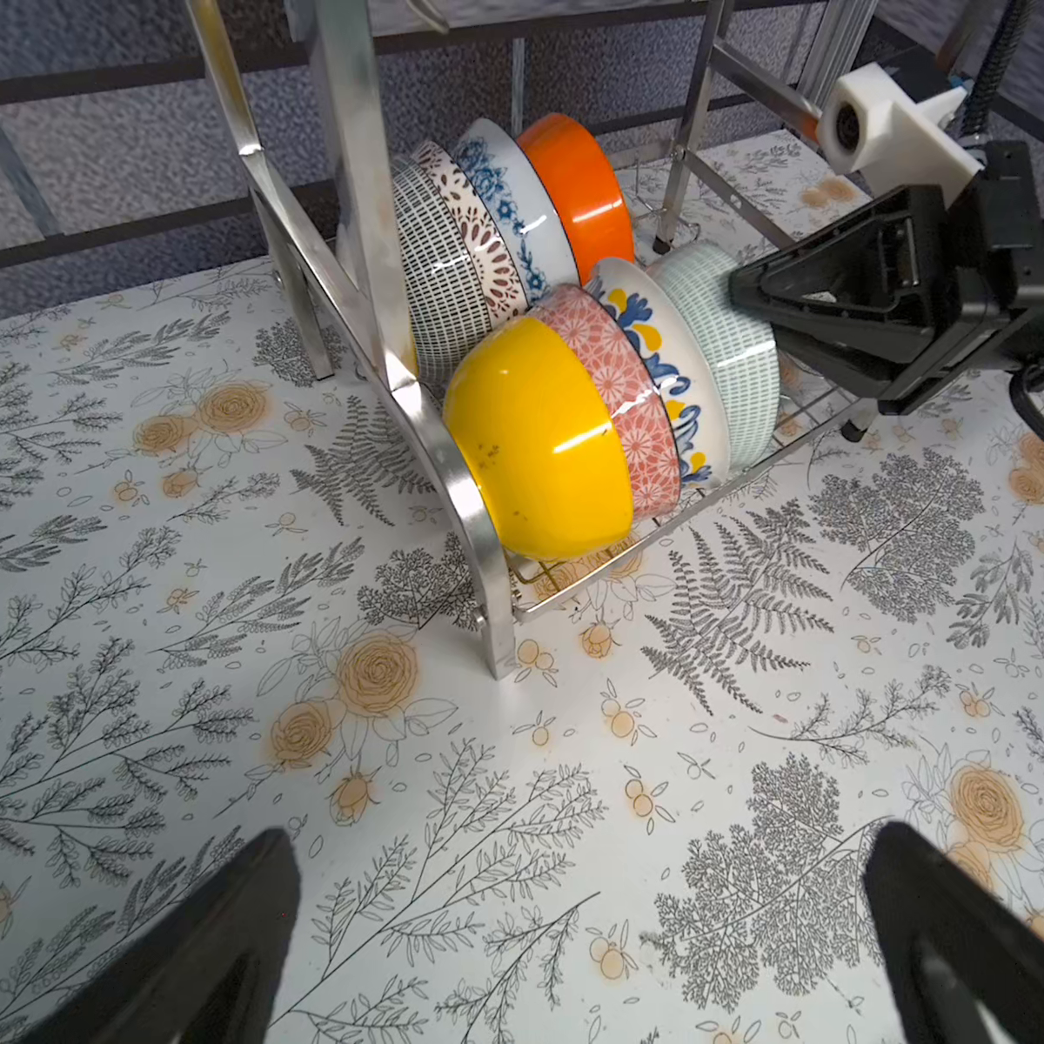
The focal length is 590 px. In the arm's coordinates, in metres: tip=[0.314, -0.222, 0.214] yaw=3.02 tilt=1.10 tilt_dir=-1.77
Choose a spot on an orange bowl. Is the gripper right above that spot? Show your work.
Orange bowl: pixel (559, 146)
Spot straight below the gripper: (516, 925)
Gap right in the image: about -0.002 m
Gap up in the image: about 0.315 m
Image right, in the arm's axes = (cos(yaw), sin(yaw)) = (cos(3.02), sin(3.02)) = (-0.993, 0.121)
Image up, in the arm's axes = (-sin(yaw), cos(yaw)) = (-0.121, -0.993)
Move = gap right * image right + gap up * image up = -0.002 * (-0.993, 0.121) + 0.315 * (-0.121, -0.993) = (-0.036, -0.313) m
Goal = tip + move = (0.314, -0.222) + (-0.036, -0.313) = (0.278, -0.535) m
Distance to move = sqrt((-0.036)^2 + (-0.313)^2) = 0.315 m
Lined up (within 0.02 m)? 0.315 >= 0.02, so no
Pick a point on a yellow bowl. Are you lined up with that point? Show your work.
Yellow bowl: pixel (530, 425)
Spot straight below the gripper: (516, 925)
Gap right in the image: about -0.009 m (measured in the arm's xy plane; from this camera angle, the point appears right of the landing spot)
Gap up in the image: about 0.149 m
Image right, in the arm's axes = (cos(yaw), sin(yaw)) = (cos(3.02), sin(3.02)) = (-0.993, 0.121)
Image up, in the arm's axes = (-sin(yaw), cos(yaw)) = (-0.121, -0.993)
Move = gap right * image right + gap up * image up = -0.009 * (-0.993, 0.121) + 0.149 * (-0.121, -0.993) = (-0.009, -0.149) m
Goal = tip + move = (0.314, -0.222) + (-0.009, -0.149) = (0.305, -0.371) m
Distance to move = sqrt((-0.009)^2 + (-0.149)^2) = 0.149 m
Lined up (within 0.02 m)? 0.149 >= 0.02, so no
